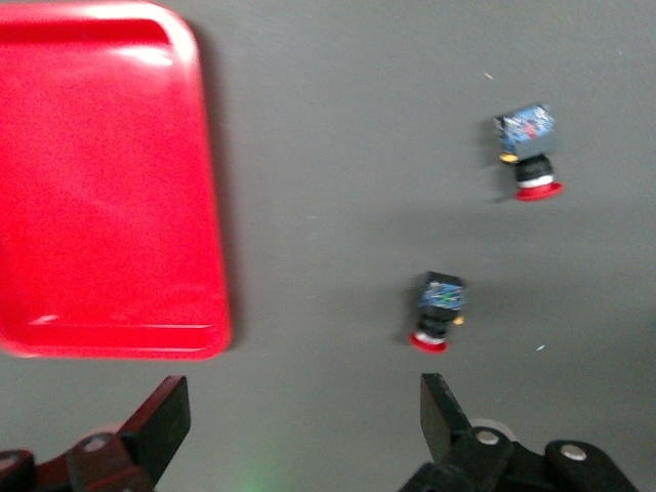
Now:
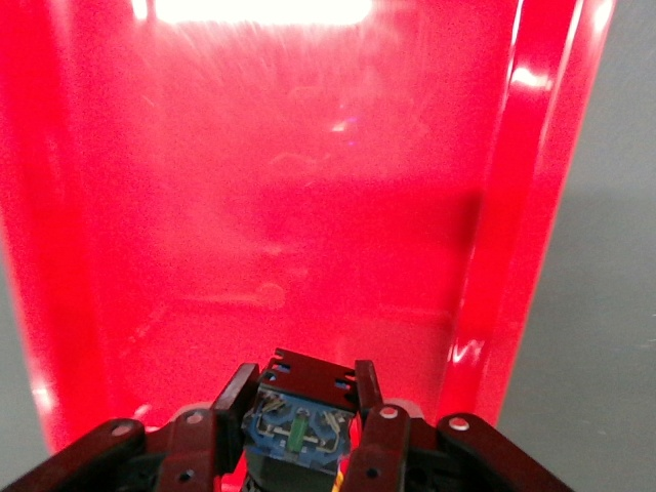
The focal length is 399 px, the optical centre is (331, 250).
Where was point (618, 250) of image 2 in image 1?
[271, 181]
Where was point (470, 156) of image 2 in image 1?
[177, 138]
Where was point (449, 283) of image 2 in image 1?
[188, 210]
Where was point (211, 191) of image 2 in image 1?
[54, 173]
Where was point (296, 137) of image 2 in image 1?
[89, 139]
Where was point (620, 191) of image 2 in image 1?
[259, 148]
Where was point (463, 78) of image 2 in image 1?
[160, 99]
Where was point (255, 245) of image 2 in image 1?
[83, 200]
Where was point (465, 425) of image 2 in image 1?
on the gripper
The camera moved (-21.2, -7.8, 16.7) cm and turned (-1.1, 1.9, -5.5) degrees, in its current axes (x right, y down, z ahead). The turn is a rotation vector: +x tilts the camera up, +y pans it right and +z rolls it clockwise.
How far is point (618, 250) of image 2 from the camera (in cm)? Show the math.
Same point in image 1: (271, 181)
Lens distortion: small
With the camera's turn undone = (271, 181) rotated by (1.1, -1.9, 5.5) degrees = (265, 167)
Disparity in x = 265 − 618 = -353 px
Pixels from centre = 265 − 331 = -66 px
Depth = (focal length × move right − pixels from centre × move ahead) ÷ disparity = (399 × (-21.2) − (-66) × 16.7) ÷ (-353) = (-8458.8 − (-1102.2)) ÷ (-353) = -7356.6 ÷ (-353) = 20.8 cm
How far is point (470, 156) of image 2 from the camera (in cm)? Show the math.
Same point in image 1: (177, 138)
Lens distortion: small
With the camera's turn undone = (177, 138) rotated by (1.1, -1.9, 5.5) degrees = (173, 113)
Disparity in x = 173 − 470 = -297 px
Pixels from centre = 173 − 331 = -158 px
Depth = (focal length × move right − pixels from centre × move ahead) ÷ disparity = (399 × (-21.2) − (-158) × 16.7) ÷ (-297) = (-8458.8 − (-2638.6)) ÷ (-297) = -5820.2 ÷ (-297) = 19.6 cm
